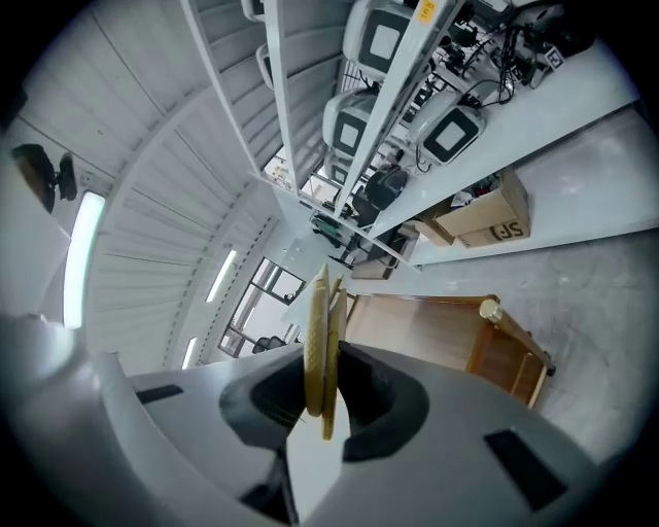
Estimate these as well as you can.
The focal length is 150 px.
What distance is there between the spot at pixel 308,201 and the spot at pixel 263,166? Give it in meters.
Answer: approx 0.581 meters
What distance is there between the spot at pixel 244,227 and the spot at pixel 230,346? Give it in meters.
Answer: approx 3.771 meters
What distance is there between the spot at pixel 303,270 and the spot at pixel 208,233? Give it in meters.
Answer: approx 2.450 meters
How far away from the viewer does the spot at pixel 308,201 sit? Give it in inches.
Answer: Close to 53.3 inches.
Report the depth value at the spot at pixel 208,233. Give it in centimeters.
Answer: Looks like 233.8 centimeters.
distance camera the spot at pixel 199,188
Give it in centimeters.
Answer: The camera is 167.3 centimeters from the spot at pixel 199,188.
